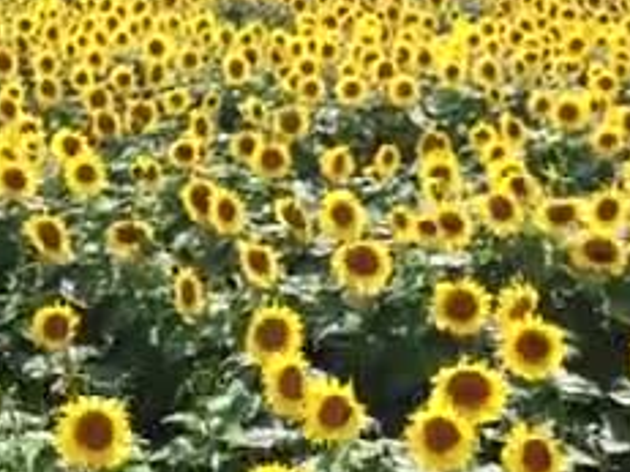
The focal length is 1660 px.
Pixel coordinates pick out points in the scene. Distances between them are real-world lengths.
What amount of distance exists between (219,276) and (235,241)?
28cm

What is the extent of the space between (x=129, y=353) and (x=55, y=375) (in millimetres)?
545

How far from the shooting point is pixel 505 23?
41.2 feet

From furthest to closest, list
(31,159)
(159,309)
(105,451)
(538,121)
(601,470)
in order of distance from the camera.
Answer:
1. (538,121)
2. (31,159)
3. (159,309)
4. (601,470)
5. (105,451)

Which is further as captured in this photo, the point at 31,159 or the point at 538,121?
the point at 538,121

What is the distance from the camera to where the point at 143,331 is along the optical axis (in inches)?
263

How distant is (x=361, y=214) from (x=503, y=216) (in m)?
0.60

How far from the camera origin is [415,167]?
28.0ft

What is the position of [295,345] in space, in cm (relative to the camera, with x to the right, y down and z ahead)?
(-6, 36, 553)

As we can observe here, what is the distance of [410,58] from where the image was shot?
36.2 ft

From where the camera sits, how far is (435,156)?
25.7 ft

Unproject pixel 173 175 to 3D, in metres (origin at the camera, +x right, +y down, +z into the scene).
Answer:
(-0.68, -0.29, 7.96)

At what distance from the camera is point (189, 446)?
17.0 feet

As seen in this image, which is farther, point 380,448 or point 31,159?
point 31,159

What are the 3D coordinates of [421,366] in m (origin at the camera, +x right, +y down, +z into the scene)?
(0.40, 0.49, 6.24)

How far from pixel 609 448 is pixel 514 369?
395mm

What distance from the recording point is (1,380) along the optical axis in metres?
6.54

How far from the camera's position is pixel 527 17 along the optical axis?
1271 cm

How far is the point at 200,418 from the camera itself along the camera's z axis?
534 centimetres

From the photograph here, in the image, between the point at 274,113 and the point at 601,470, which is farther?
the point at 274,113

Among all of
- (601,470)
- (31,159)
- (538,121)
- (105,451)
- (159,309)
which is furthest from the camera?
(538,121)

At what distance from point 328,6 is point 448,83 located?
12.9 ft

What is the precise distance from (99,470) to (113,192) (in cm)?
348
